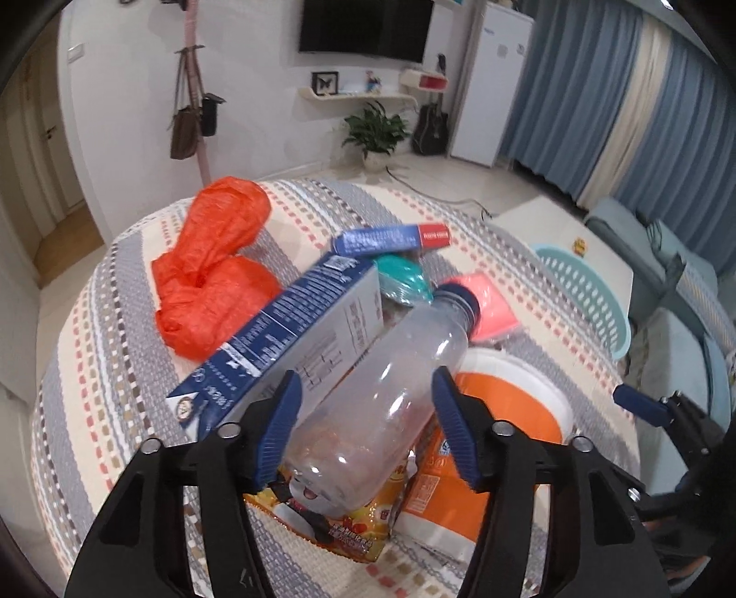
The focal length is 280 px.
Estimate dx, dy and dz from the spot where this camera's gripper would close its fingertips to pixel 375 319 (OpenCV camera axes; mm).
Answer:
(4, -26, 43)

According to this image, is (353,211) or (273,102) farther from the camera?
(273,102)

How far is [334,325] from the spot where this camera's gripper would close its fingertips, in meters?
0.030

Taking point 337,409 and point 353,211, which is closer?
point 337,409

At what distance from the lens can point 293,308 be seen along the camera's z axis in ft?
0.420

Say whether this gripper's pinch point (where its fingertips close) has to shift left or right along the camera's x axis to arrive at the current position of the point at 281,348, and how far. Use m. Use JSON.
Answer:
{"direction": "left", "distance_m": 0.037}

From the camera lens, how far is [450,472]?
10.6 cm

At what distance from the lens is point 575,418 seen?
172mm

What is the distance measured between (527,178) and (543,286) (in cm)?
297.8

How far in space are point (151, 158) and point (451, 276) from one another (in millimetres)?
1649

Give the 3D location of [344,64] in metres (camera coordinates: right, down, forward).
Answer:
(-0.163, -1.581, 1.357)

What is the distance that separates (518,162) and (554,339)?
3.068m

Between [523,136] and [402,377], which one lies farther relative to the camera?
[523,136]

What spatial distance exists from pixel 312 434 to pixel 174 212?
0.939 ft

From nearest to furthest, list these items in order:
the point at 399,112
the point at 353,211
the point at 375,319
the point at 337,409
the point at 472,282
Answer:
the point at 337,409 → the point at 375,319 → the point at 472,282 → the point at 353,211 → the point at 399,112

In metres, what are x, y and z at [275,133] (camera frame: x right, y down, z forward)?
(-0.582, -1.068, 1.463)

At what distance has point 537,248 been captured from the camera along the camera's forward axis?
1.497ft

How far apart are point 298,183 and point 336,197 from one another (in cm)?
5.1

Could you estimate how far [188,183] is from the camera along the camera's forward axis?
4.227 ft

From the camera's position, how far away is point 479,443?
7.0 cm

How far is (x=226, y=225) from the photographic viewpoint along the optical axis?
0.167 metres

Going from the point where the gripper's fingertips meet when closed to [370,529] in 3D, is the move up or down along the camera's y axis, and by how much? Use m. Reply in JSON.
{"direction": "down", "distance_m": 0.078}

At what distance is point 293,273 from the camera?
219mm

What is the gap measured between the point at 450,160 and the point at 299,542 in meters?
2.830

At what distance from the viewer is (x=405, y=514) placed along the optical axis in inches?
3.96

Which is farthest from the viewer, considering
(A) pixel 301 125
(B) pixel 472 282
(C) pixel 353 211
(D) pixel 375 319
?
(A) pixel 301 125

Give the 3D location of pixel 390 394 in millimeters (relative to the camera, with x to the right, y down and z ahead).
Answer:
(9, 38, 116)
